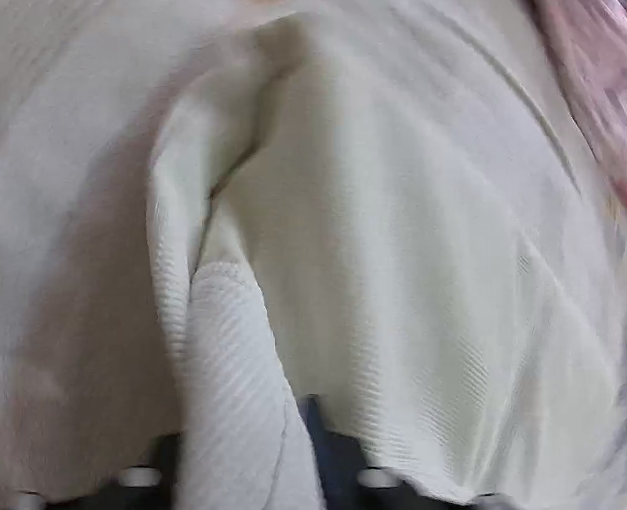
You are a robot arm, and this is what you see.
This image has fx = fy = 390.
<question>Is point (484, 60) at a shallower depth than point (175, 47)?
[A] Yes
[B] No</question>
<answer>B</answer>
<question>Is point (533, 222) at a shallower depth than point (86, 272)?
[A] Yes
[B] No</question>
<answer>B</answer>
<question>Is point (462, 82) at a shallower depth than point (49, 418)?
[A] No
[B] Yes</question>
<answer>A</answer>
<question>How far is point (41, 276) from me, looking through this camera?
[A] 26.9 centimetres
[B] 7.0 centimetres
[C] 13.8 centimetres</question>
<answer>C</answer>
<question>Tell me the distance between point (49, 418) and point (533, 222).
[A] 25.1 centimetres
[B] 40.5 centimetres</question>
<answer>B</answer>
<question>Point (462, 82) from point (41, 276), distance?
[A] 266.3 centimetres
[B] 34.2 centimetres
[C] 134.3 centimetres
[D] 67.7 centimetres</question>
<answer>B</answer>
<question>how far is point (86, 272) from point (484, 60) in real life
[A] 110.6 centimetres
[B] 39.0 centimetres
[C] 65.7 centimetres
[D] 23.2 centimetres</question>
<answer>B</answer>
